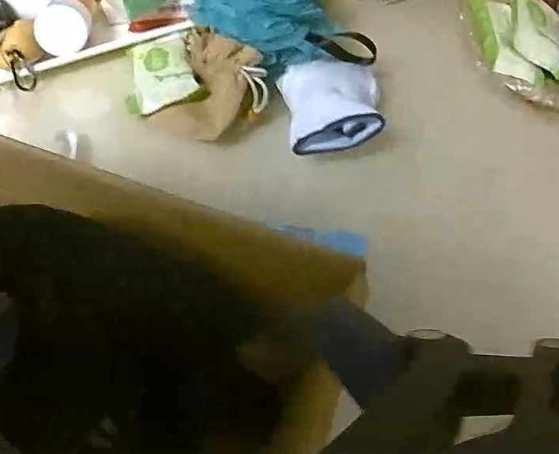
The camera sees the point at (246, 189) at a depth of 0.442m.
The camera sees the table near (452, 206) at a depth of 0.428m.
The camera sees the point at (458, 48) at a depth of 0.534m.
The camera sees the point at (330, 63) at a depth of 0.458m.
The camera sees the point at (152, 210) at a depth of 0.231m.
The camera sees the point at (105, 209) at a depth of 0.243m.
